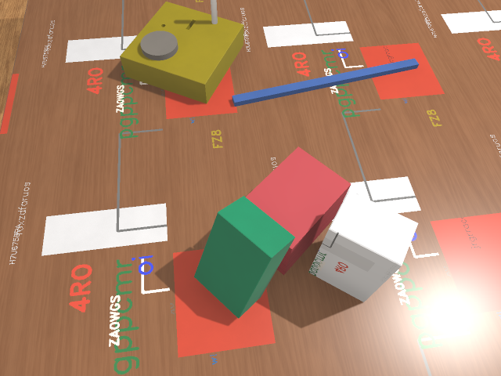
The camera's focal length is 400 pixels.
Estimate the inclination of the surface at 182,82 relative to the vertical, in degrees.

0

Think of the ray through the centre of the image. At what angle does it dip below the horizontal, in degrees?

60

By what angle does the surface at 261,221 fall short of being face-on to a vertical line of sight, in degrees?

25

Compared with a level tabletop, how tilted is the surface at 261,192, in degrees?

0

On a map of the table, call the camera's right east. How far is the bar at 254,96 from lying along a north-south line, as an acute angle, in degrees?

70

